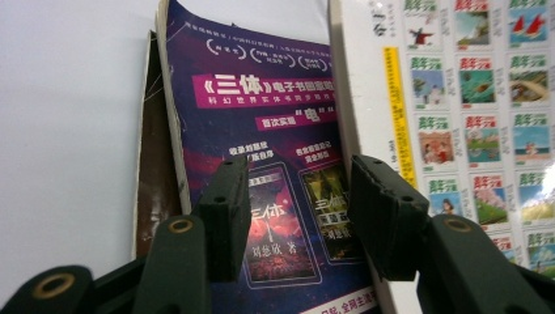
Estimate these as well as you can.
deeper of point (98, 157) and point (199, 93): Point (199, 93)
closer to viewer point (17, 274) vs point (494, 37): Point (17, 274)
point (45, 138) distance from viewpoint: 0.141 m
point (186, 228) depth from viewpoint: 0.066 m
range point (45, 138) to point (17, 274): 0.065 m
